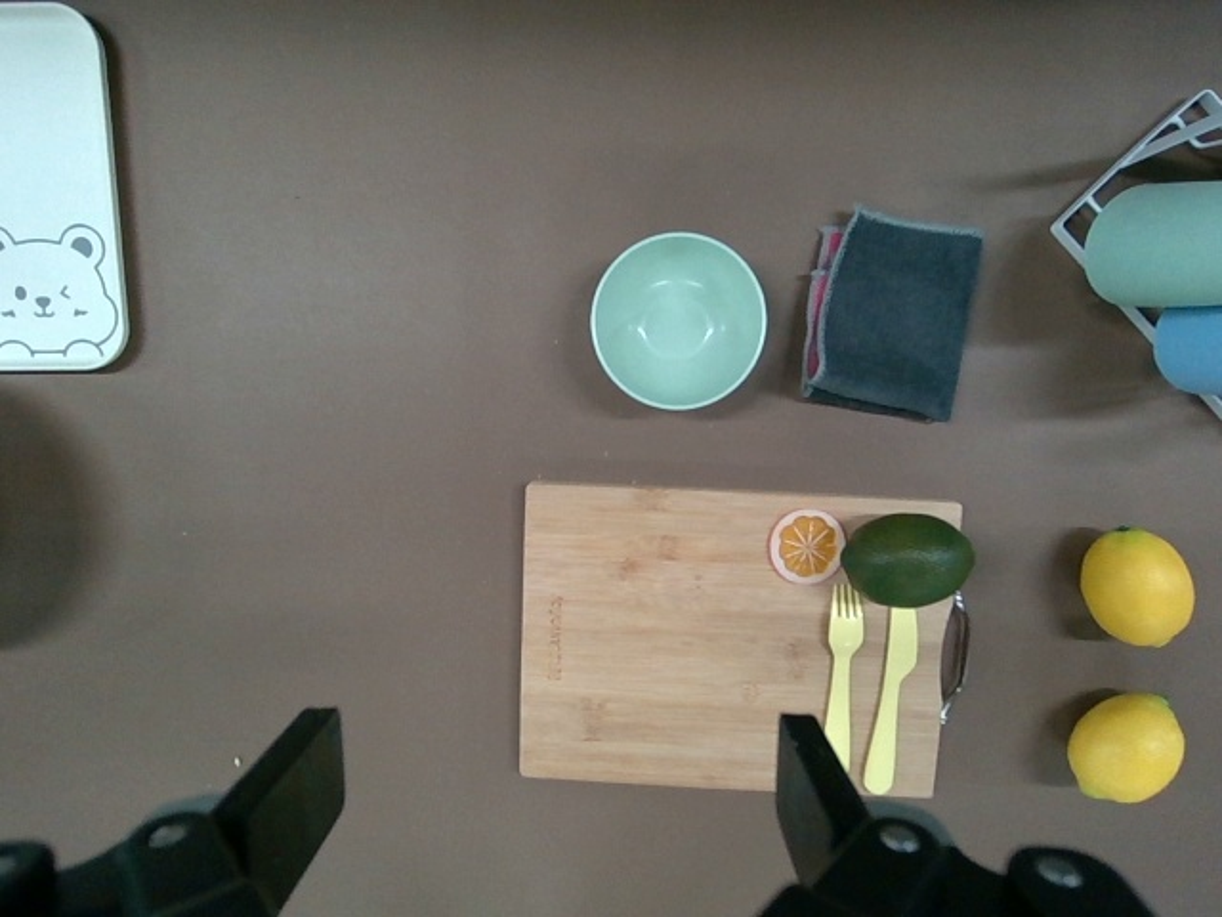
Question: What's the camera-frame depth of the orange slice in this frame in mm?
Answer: around 556 mm

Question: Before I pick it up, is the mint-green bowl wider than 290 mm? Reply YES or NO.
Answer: NO

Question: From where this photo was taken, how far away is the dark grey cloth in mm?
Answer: around 535 mm

